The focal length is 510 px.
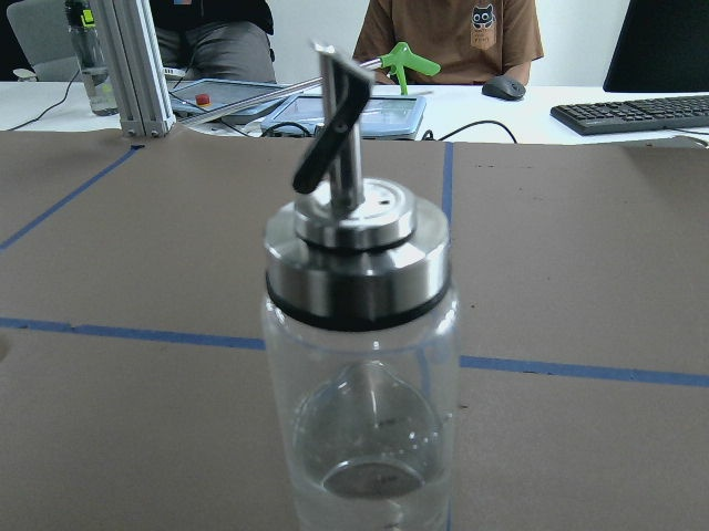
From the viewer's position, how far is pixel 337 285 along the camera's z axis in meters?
0.122

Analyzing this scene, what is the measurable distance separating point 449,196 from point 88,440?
1.265 ft

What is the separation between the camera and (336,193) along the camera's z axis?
13.1cm

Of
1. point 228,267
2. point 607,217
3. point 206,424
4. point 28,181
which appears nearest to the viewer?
point 206,424

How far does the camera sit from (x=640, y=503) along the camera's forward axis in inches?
9.58

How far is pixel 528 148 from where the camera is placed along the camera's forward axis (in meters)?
0.632

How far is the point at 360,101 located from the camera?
117mm

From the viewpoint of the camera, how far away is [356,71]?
0.114 m

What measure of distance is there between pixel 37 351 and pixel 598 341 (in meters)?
0.375

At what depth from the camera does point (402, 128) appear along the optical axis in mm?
921

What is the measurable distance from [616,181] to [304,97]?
741mm

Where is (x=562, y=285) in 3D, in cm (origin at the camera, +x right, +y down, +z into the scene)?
(15.8, 1.7, 39.2)

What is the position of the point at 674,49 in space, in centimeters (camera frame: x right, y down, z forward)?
(41.6, -28.1, 66.7)

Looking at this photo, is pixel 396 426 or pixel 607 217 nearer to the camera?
pixel 396 426

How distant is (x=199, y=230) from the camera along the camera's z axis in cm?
47.9

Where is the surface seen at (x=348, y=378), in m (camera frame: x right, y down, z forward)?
(-0.002, 0.031, 0.137)

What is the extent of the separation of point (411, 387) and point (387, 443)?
0.76 inches

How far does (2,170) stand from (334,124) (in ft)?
2.136

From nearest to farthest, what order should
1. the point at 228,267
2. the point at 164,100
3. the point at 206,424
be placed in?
the point at 206,424
the point at 228,267
the point at 164,100

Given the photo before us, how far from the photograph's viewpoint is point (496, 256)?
1.413 ft

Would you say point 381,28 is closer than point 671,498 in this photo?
No

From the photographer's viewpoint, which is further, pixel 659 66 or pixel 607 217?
pixel 659 66

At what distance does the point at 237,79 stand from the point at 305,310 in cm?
141.2
